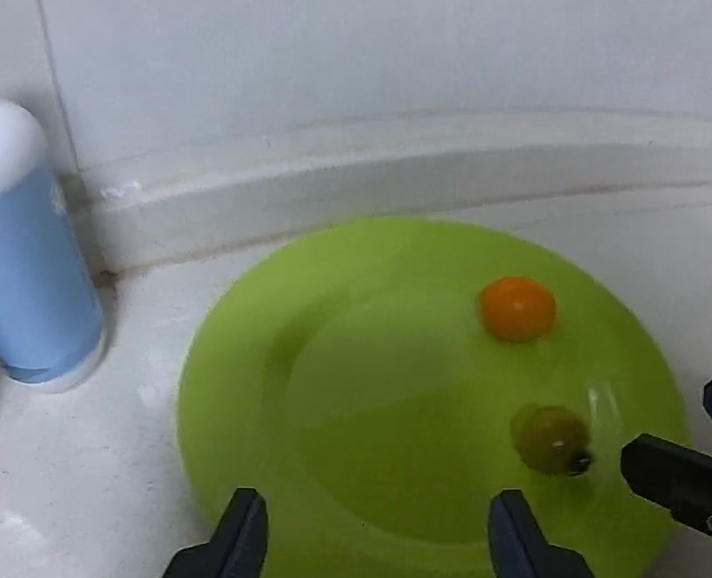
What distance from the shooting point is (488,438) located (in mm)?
214

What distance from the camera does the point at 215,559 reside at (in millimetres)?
85

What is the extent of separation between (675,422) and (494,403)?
8.5cm

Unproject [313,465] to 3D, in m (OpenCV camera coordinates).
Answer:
(-0.017, 0.069, 0.201)

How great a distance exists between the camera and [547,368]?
241mm

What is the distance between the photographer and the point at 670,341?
0.268 meters

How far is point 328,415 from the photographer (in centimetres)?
21.9

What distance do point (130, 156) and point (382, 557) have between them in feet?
0.765

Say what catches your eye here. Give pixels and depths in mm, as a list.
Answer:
- green tomato [550, 439]: 186 mm
- small orange fruit [517, 308]: 233 mm
- white-and-blue pump bottle [2, 229]: 164 mm
- lime green plate [350, 420]: 218 mm

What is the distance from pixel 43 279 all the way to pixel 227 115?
5.22 inches

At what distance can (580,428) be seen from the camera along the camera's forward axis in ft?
0.622

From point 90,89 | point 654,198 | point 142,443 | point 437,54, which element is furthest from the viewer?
point 654,198

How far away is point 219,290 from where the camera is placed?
0.931 feet

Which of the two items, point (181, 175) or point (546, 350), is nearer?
point (546, 350)

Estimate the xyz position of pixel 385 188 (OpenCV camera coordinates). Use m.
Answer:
(0.017, -0.061, 0.320)

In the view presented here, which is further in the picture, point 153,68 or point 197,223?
point 197,223

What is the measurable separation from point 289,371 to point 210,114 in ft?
0.471

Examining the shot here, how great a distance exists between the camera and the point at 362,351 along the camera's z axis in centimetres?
24.6
